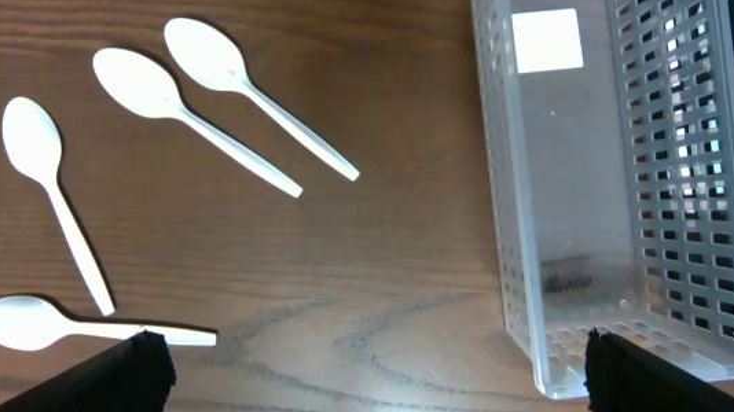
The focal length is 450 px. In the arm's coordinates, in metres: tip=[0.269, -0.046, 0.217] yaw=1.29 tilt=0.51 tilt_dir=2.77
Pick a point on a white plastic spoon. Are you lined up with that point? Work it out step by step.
White plastic spoon: pixel (32, 139)
Where the gripper would land: (354, 262)
Error right in the image ≈ -0.231 m
Error up in the image ≈ 0.085 m
Image right, in the arm's axes = (cos(yaw), sin(yaw)) = (cos(1.29), sin(1.29)) = (0.277, 0.961)
Image up, in the arm's axes = (-sin(yaw), cos(yaw)) = (-0.961, 0.277)
Move = error right * image right + error up * image up = -0.231 * (0.277, 0.961) + 0.085 * (-0.961, 0.277) = (-0.146, -0.198) m
Target = tip + move = (0.269, -0.046) + (-0.146, -0.198) = (0.123, -0.244) m
Distance to move = sqrt((-0.146)^2 + (-0.198)^2) = 0.246 m
Lined up (within 0.02 m)? 0.246 >= 0.02, so no
